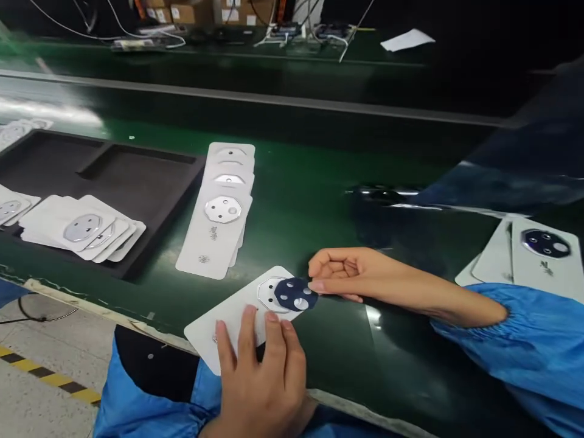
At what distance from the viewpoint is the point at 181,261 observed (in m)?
0.243

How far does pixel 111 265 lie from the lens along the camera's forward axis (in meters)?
0.193

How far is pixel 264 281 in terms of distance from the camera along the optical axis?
264 mm

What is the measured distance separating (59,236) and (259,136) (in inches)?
18.45

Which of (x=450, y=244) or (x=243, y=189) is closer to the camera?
(x=243, y=189)

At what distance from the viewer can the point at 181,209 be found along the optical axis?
0.907 feet

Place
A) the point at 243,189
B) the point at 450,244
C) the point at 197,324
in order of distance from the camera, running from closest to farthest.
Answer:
the point at 197,324, the point at 243,189, the point at 450,244

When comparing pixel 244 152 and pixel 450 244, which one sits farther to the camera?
pixel 450 244

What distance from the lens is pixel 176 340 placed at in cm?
19.9

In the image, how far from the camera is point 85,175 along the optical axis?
0.261m

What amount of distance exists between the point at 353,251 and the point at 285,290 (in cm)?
10.4

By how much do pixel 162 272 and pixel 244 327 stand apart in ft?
0.477

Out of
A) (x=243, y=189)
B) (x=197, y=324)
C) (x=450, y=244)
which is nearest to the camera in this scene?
(x=197, y=324)

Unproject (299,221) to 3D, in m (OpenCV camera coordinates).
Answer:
(0.009, 0.006, 0.336)

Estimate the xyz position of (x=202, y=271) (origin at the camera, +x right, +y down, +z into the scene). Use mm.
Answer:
(-123, 99, 247)

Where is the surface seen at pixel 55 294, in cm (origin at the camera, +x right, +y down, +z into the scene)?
(-32.3, 14.4, 17.8)

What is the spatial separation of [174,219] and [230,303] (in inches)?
7.20

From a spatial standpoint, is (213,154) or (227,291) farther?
(213,154)

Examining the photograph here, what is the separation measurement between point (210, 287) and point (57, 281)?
0.229m

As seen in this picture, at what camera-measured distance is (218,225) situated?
266mm

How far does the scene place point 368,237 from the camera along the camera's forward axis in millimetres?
350

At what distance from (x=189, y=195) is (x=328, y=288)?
0.848 feet

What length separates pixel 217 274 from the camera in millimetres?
251
